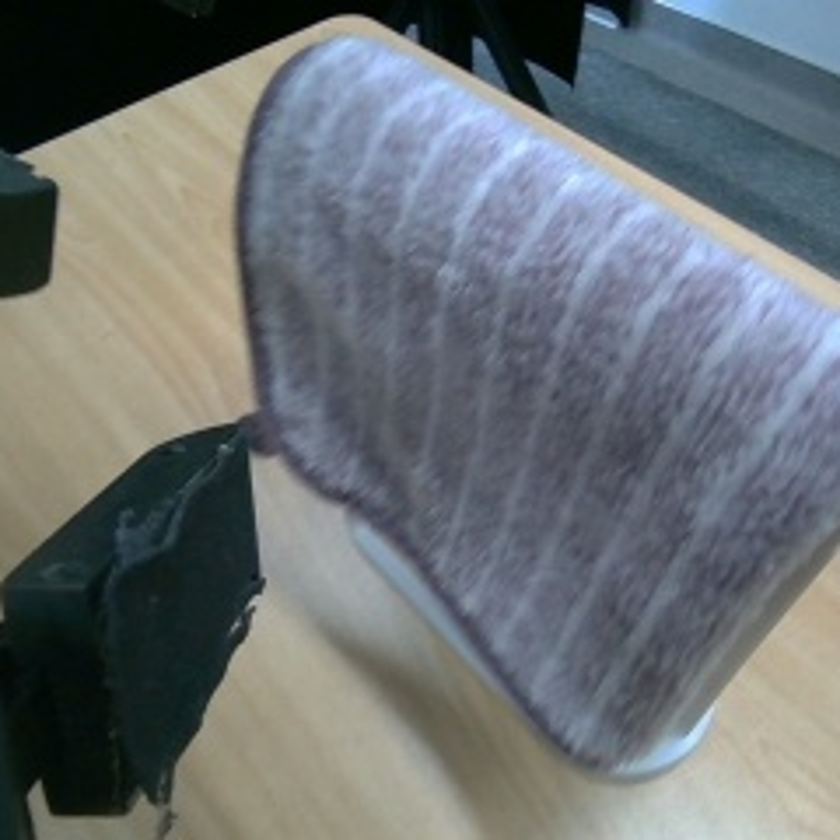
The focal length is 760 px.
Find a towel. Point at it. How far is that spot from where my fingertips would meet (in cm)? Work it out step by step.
Where the fingertips would meet: at (545, 464), depth ≈ 11.2 cm
Towel: at (575, 404), depth ≈ 14.2 cm
Forward = object depth - fingertip depth = 14.2 - 11.2 = 3.0 cm
Right of the fingertips ≈ 0.8 cm
Down from the fingertips ≈ -0.9 cm
Distance = sqrt(forward^2 + right^2 + down^2) = sqrt(3.0^2 + 0.8^2 + (-0.9)^2) = 3.2 cm
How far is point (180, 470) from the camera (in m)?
0.080
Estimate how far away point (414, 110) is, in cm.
15.1
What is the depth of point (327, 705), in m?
0.273
